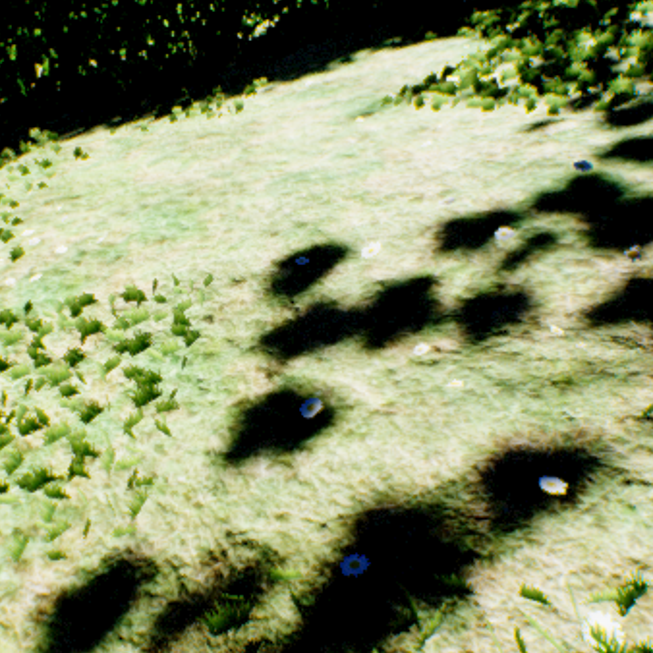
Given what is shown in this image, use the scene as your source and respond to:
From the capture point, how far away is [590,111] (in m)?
3.85

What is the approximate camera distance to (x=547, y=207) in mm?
2992

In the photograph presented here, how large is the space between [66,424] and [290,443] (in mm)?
938

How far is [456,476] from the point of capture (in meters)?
1.86

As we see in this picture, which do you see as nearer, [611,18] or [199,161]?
[199,161]

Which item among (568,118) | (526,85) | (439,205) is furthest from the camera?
(526,85)

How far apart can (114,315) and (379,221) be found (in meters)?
1.41

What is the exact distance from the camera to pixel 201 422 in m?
2.26

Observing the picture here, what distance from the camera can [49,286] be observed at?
337cm

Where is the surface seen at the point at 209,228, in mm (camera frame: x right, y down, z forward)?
(-700, -572, 3544)

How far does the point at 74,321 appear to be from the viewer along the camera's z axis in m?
2.95

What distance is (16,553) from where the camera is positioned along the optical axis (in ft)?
6.22

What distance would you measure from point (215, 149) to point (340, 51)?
2620mm

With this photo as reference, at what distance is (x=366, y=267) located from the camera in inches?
114

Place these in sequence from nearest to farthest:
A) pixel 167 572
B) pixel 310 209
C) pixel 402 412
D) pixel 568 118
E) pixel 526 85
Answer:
1. pixel 167 572
2. pixel 402 412
3. pixel 310 209
4. pixel 568 118
5. pixel 526 85

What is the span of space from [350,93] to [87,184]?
2.26m

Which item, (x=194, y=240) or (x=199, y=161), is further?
(x=199, y=161)

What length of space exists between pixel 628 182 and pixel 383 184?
113cm

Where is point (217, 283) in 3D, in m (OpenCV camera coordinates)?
(-0.56, -0.22, 3.05)

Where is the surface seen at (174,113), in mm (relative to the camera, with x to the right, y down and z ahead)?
(-1491, -2068, 5814)

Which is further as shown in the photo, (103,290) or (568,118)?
(568,118)

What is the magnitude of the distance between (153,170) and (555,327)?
10.9 feet

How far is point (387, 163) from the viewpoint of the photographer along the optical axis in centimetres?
378
